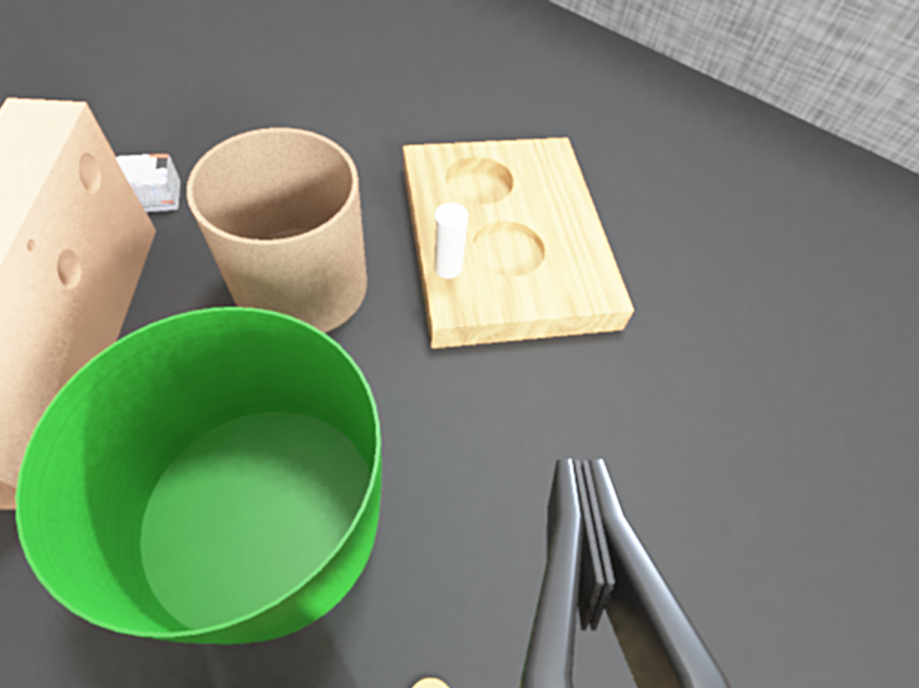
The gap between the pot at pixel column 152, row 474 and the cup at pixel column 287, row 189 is 4.2 centimetres.
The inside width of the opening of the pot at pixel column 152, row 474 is 11.5 centimetres.
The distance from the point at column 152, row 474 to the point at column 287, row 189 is 16.9 centimetres.
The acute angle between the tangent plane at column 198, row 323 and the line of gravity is 1 degree.
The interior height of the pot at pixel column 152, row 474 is 8.3 centimetres.
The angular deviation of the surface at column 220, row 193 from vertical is 1 degree.
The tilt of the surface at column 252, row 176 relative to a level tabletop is 89 degrees.
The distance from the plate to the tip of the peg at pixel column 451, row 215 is 4.1 centimetres.
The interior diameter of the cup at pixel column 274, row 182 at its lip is 7.5 centimetres.
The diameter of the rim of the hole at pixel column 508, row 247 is 4.4 centimetres.
